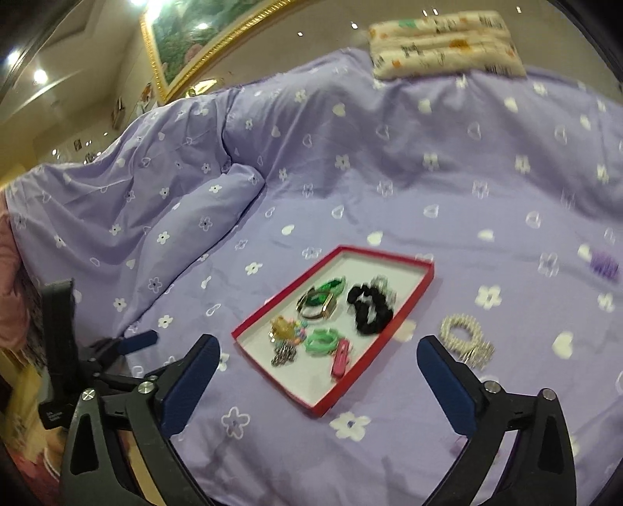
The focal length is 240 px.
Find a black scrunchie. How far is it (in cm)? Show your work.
Pixel: (362, 308)
Opposite edges: (356, 313), (386, 302)
Size in pixels = sqrt((386 - 356)^2 + (313 - 302)^2) = 32 px
Real size ≈ 4.7 cm
Depth = focal length * real size / size in pixels = 240 * 4.7 / 32 = 35.2 cm
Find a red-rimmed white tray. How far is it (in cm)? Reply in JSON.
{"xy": [306, 380], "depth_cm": 28.3}
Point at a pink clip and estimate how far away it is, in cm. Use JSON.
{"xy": [338, 369], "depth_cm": 26.4}
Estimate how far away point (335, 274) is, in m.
0.464
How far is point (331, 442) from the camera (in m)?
0.192
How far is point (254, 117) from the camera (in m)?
0.708
